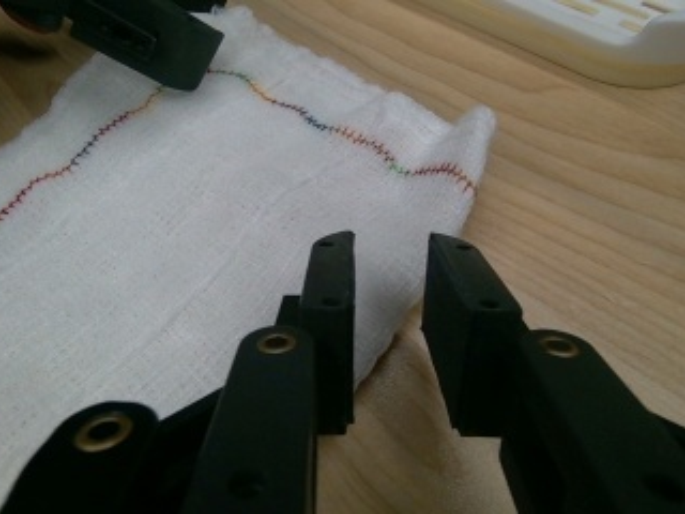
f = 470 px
If I'm looking through this camera, how far away is point (600, 221)? (Unit: cm) Reply in plain English. Answer: The depth is 13.4 centimeters.
How far off is point (272, 260) from point (600, 221)? (Unit: cm) Reply in plain English. Answer: roughly 9.5 centimeters
Estimate how far from the lens point (140, 249) is. (Unit: cm) Reply in plain English. Answer: The depth is 13.5 centimeters.
If I'm looking through this camera, how far away is point (300, 264)? (Unit: cm) Reply in plain English. Answer: Its depth is about 11.7 centimeters.
What distance separates point (33, 260) from the camera? (Unit: cm) Reply in plain English. Answer: That's 13.6 centimeters.
